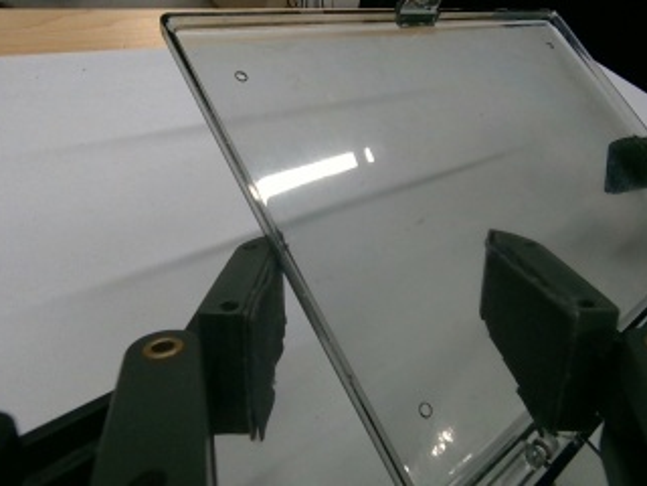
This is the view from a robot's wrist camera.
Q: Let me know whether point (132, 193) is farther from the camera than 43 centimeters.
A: Nope
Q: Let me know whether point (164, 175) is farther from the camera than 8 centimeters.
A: Yep
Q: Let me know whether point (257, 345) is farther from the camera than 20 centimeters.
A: Nope
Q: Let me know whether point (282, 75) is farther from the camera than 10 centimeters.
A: Yep
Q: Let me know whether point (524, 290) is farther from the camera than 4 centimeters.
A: Yep
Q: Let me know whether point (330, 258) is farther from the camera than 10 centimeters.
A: Yep
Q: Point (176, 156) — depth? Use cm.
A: 19.2
